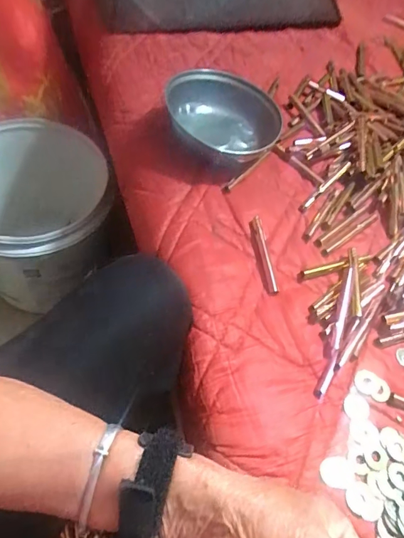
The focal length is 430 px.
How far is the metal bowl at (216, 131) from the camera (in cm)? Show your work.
Edge pixels: (171, 78), (264, 155)
Physical size ≈ 14.5 cm
Size in pixels = √((264 − 171)² + (155 − 78)²) = 121 px
Depth = focal length × physical size ÷ size in pixels = 430 × 14.5 ÷ 121 = 51.5 cm
